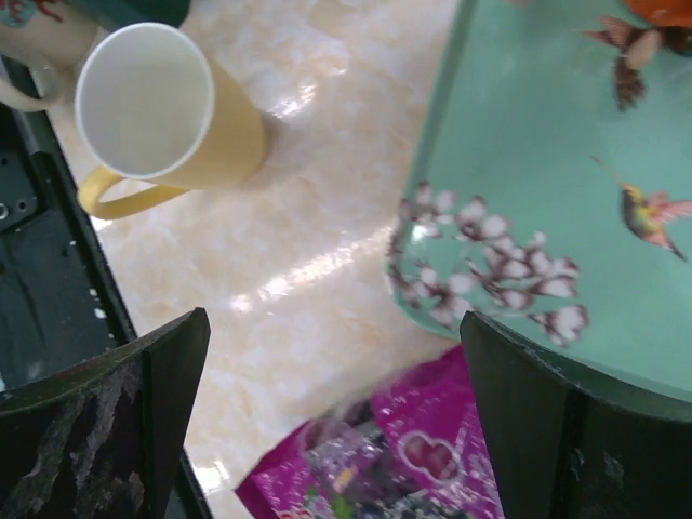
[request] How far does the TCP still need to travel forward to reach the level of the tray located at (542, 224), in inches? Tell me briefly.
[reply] 4.5 inches along the approach axis.
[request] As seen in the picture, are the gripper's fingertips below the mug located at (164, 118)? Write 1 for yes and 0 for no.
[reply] 1.
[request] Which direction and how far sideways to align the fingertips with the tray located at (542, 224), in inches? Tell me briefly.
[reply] Approximately 5.1 inches to the right.
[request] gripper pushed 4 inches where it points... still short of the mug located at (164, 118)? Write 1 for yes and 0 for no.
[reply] 1
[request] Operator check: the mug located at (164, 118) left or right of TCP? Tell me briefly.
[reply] Left, as far as I can tell.
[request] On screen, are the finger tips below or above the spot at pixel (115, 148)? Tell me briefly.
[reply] In the picture, the finger tips are below the spot at pixel (115, 148).
